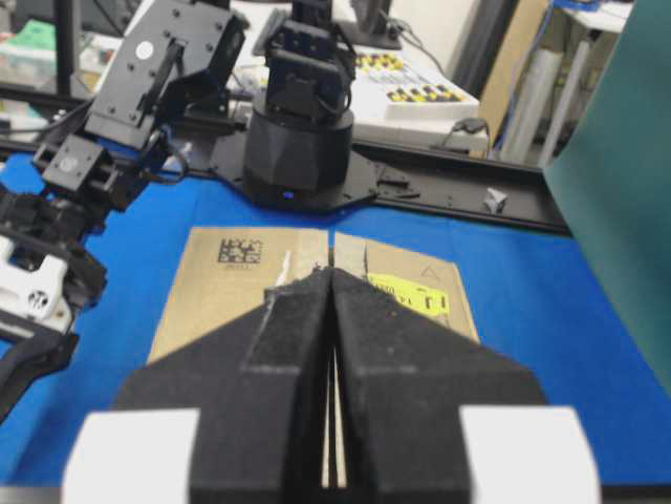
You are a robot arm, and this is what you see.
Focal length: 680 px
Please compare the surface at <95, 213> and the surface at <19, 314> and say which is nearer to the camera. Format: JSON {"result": "surface at <19, 314>"}
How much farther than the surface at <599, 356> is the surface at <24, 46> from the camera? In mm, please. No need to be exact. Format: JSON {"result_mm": 1957}
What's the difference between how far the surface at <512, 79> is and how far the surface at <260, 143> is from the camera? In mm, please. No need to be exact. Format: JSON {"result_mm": 1945}
